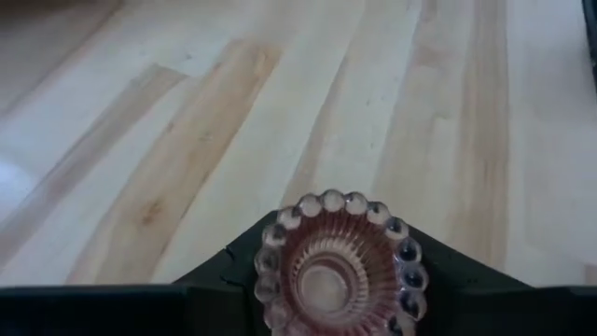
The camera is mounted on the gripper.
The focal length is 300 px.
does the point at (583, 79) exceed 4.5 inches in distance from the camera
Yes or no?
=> yes
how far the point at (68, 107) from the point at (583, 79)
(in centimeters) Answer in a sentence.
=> The distance of the point at (68, 107) from the point at (583, 79) is about 36.9 centimeters.
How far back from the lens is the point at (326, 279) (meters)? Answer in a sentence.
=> The camera is separated from the point at (326, 279) by 0.079 meters.
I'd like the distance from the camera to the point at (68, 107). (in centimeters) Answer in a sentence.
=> Measured from the camera, the point at (68, 107) is 19.0 centimeters away.
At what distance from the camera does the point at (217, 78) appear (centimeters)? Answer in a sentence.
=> From the lens, the point at (217, 78) is about 20.8 centimeters away.
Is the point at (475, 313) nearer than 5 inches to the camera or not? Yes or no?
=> yes
